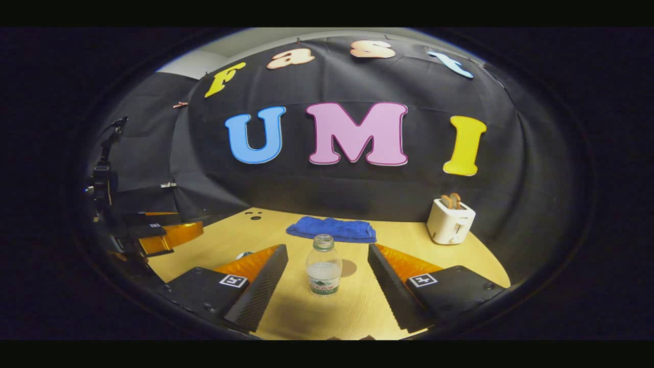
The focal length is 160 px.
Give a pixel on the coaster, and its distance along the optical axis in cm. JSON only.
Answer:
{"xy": [349, 267], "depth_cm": 41.8}

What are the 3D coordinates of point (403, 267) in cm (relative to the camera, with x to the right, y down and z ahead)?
(5.7, 6.0, 9.3)

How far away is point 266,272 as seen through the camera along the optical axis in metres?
0.090

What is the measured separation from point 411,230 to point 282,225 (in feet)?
1.988

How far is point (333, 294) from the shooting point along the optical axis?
287 mm

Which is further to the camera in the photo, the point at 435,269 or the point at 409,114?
the point at 409,114

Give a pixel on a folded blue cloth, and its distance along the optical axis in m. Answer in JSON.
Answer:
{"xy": [332, 228], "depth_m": 0.637}

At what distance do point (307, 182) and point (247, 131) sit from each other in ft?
1.346

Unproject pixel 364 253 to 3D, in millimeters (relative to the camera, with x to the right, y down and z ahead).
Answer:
(125, 222, 483)

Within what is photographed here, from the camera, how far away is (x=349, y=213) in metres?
0.736

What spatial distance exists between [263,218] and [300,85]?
0.747 m

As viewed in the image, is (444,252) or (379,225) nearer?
(444,252)

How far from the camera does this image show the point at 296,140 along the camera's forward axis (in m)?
0.588

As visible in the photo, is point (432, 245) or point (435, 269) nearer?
point (435, 269)

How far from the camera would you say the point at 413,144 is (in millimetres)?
495

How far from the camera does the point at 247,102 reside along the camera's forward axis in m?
0.505

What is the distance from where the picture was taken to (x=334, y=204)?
28.50 inches

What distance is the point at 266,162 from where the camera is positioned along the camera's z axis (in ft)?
2.166

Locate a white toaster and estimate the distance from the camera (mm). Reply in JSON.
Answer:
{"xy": [450, 221], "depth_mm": 414}

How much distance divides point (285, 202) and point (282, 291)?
0.542 metres
